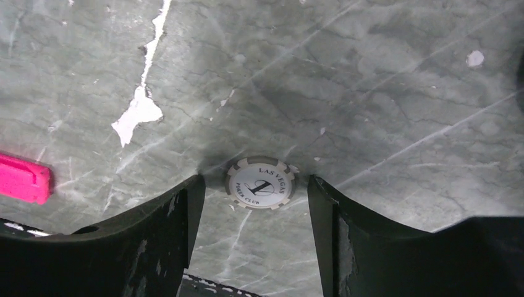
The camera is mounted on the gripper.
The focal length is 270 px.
[request] How wide is the white poker chip at (261, 177), for grasping purposes, in centimetres? Roughly is fine.
[reply] Around 4 cm
[request] Quick one: depth of the white poker chip at (261, 177), in centimetres? Roughly is fine.
[reply] Around 15 cm
